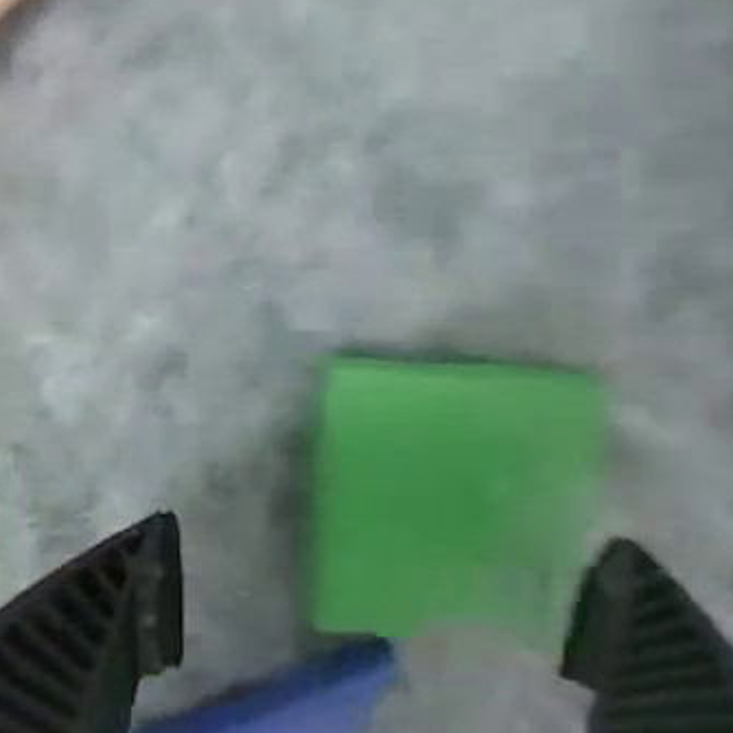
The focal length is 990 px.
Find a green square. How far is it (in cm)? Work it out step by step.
Position in the image: (458, 469)
Opposite edges: (444, 620), (465, 365)
Size in pixels = √((465 − 444)² + (620 − 365)²) = 256 px
True size ≈ 3.5 cm
Distance = focal length × true size ÷ size in pixels = 990 × 3.5 ÷ 256 = 13.5 cm
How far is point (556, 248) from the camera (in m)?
0.13
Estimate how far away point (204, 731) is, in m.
0.14
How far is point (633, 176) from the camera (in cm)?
12.9
